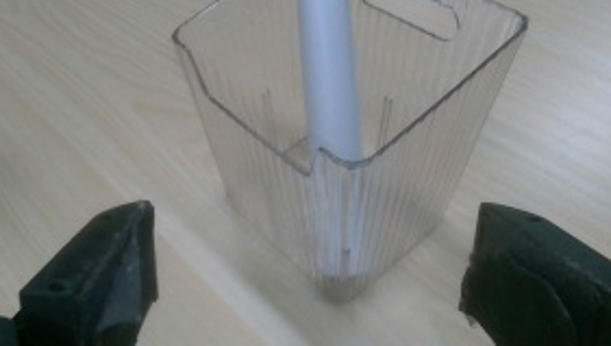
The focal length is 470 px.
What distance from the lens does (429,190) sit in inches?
8.17

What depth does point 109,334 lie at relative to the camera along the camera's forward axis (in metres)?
0.07

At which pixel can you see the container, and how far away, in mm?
(420, 153), 171 mm

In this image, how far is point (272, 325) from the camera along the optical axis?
22.4 centimetres

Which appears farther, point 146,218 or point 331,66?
point 331,66

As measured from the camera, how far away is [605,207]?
265 mm

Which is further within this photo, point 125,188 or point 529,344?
point 125,188

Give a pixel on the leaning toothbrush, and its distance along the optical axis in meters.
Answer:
(327,48), 0.207 meters

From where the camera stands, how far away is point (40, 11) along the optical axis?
42.5 centimetres

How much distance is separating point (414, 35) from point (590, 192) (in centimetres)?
14.3

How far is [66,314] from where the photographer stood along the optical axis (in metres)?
0.06

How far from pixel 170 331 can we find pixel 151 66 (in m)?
0.22

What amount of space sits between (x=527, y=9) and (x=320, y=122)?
268 mm

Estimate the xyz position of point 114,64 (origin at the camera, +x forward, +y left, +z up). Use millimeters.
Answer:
(367, 151, 86)

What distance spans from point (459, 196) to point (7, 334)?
0.815 ft

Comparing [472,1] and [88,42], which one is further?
[88,42]

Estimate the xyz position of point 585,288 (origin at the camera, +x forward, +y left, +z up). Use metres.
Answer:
(0.070, -0.040, -0.017)

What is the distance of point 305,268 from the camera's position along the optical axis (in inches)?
9.27

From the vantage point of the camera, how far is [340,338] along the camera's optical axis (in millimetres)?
219
